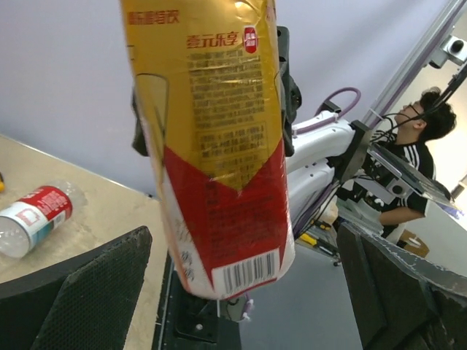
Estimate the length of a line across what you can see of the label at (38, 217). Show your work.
Actual size ≈ 5.8 cm
Endpoints: (22, 198), (50, 231)
Size in pixels = √((50 − 22)² + (231 − 198)²) = 43 px
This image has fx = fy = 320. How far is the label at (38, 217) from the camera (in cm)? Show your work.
Distance from the camera = focal length × actual size ÷ size in pixels = 320 × 5.8 ÷ 43 = 43.2 cm
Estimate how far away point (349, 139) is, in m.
0.494
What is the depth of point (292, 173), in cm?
47.0
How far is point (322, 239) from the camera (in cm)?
103.2
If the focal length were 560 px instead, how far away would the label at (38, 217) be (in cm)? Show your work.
Distance from the camera = focal length × actual size ÷ size in pixels = 560 × 5.8 ÷ 43 = 75.5 cm
